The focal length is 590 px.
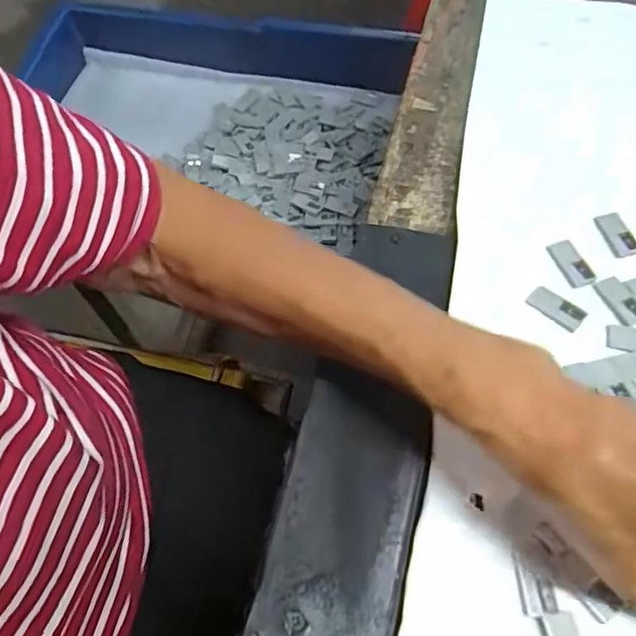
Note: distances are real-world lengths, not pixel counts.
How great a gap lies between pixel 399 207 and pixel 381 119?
300 millimetres

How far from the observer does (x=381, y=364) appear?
0.729 feet

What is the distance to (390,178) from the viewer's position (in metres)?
0.36

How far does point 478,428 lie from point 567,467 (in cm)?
2.9

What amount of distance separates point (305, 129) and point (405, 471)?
42.2cm

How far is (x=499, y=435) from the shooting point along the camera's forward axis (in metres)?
0.20

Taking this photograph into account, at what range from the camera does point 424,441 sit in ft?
0.86

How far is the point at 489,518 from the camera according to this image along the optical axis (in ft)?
0.86

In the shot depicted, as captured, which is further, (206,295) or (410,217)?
(410,217)

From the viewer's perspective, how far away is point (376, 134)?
597 millimetres

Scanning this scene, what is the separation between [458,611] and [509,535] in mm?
40

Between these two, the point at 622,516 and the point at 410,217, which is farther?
the point at 410,217

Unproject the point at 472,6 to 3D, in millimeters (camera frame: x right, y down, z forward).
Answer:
(111, -225, 425)

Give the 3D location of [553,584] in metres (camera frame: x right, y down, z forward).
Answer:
(0.097, 0.110, 0.247)

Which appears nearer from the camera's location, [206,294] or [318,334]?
[318,334]

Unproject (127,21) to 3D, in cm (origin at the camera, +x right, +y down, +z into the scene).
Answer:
(-21.8, -33.9, 66.0)

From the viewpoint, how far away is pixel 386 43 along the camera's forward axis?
580 millimetres

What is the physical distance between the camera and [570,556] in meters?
0.25

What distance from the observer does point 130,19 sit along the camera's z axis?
0.66 meters

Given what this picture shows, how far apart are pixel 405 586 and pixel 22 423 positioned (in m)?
0.16

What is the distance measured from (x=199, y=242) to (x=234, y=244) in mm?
17

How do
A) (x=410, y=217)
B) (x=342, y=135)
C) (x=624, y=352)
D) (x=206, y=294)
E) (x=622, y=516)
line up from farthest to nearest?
(x=342, y=135)
(x=410, y=217)
(x=624, y=352)
(x=206, y=294)
(x=622, y=516)

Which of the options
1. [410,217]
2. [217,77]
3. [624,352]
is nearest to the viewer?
[624,352]
